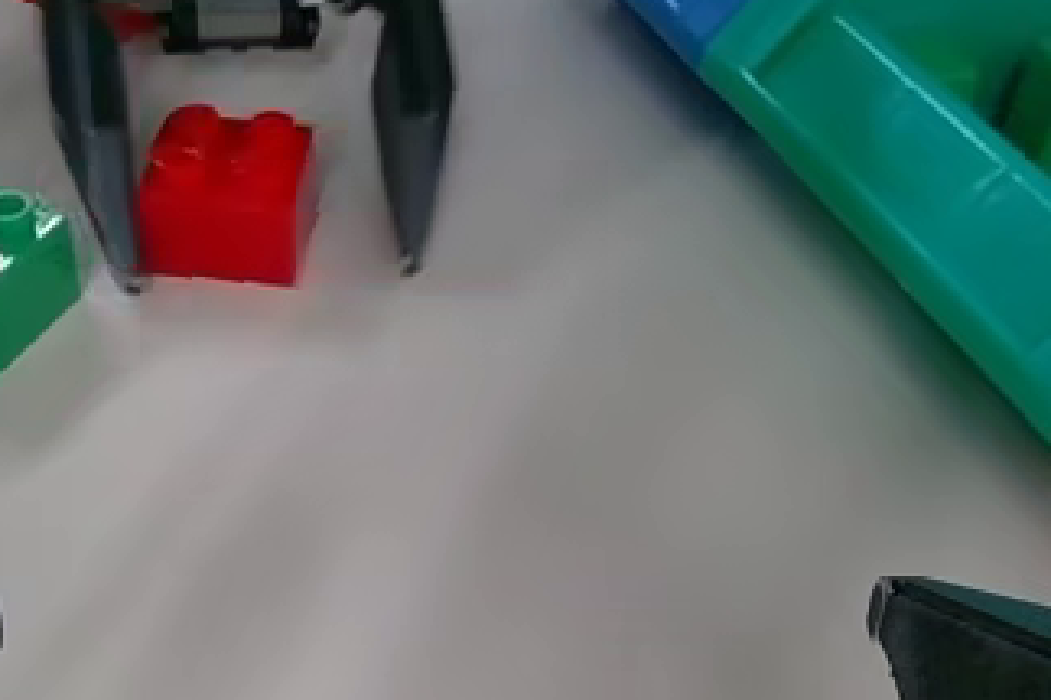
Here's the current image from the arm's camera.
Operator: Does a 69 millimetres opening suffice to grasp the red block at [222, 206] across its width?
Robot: Yes.
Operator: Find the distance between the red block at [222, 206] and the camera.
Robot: I'd estimate 0.25 metres.
